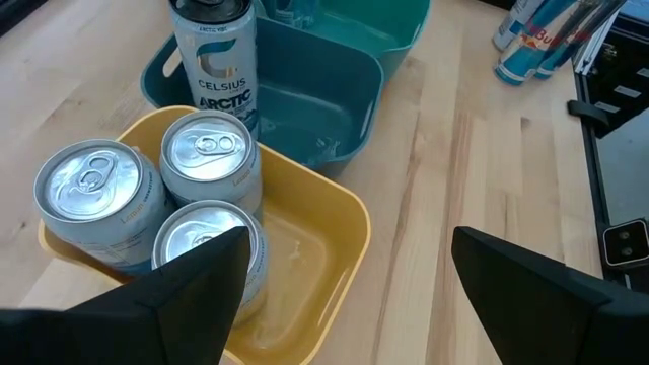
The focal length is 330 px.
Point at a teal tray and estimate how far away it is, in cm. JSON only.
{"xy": [320, 76], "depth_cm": 37.2}
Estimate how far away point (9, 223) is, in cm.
28.1
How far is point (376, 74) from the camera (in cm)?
33.5
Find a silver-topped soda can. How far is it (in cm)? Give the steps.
Position in the image: (99, 194)
Opposite edges: (79, 248), (133, 150)
Size in the image = sqrt((133 - 79)^2 + (248 - 150)^2) = 112 px
Real size: about 6.3 cm
Distance from the camera = focal length * real size / size in the image = 330 * 6.3 / 112 = 18.6 cm
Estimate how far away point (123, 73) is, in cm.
37.5
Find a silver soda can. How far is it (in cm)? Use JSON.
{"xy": [215, 25], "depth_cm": 21.5}
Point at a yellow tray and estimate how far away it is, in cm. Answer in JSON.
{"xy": [316, 218], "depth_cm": 29.8}
